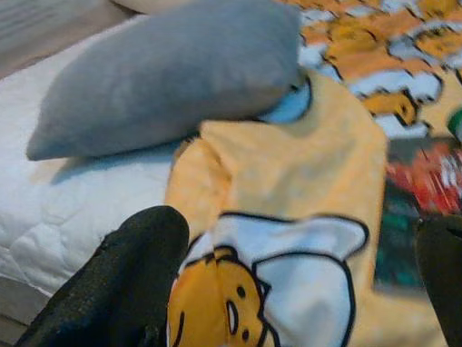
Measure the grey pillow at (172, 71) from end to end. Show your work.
True span ≈ 37.6 cm
Edge pixels: (41, 112), (297, 34)
Span in pixels = √((297 − 41)² + (112 − 34)²) = 268 px
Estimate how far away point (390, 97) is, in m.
0.503
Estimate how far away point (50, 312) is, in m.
0.061
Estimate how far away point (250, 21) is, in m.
0.456
